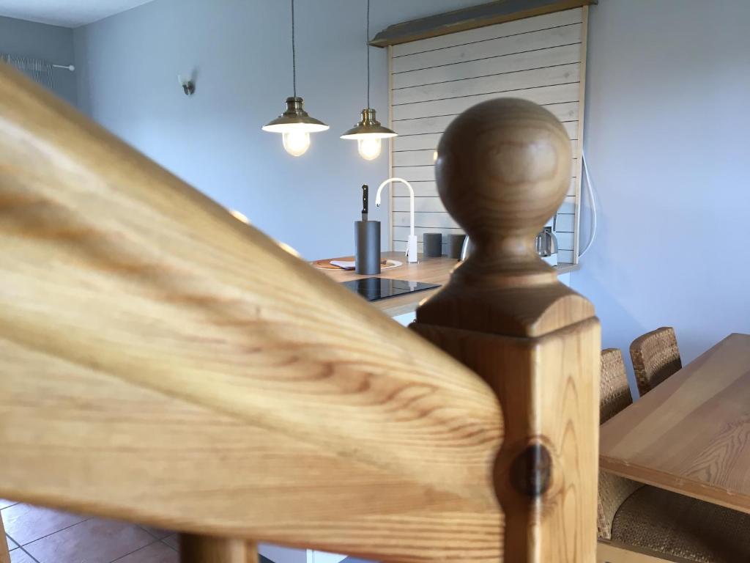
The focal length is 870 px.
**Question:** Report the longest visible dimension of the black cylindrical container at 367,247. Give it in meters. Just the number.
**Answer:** 0.22

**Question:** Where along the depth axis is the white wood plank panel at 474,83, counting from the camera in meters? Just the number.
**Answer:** 4.13

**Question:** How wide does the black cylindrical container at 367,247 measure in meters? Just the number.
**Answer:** 0.10

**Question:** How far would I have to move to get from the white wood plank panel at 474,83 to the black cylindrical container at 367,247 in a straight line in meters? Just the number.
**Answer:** 1.14

